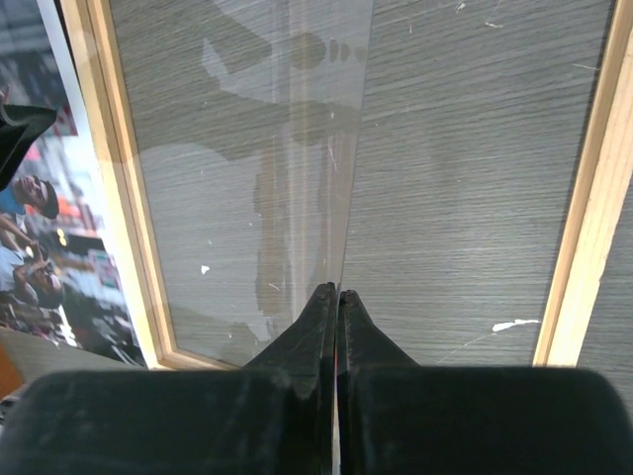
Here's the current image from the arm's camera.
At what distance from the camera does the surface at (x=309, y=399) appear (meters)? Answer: 0.04
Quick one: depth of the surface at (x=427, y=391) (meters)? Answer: 0.03
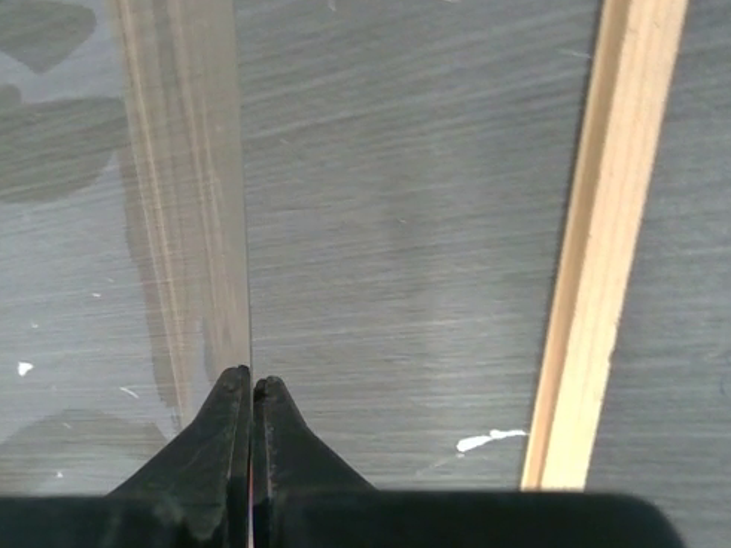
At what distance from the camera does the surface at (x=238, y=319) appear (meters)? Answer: 0.28
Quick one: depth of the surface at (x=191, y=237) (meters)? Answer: 0.27
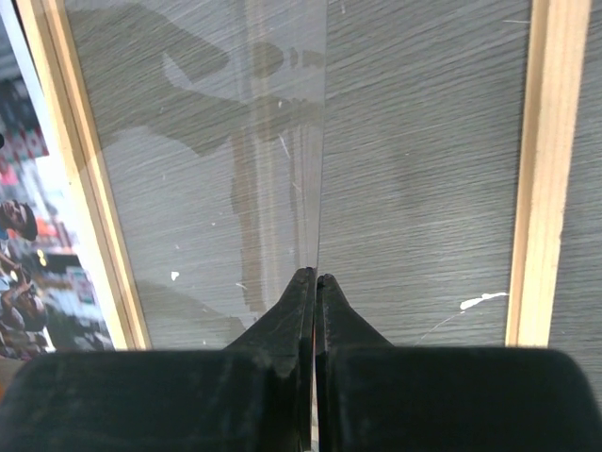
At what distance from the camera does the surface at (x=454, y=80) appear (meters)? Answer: 0.20
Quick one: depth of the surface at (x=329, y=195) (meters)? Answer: 0.25
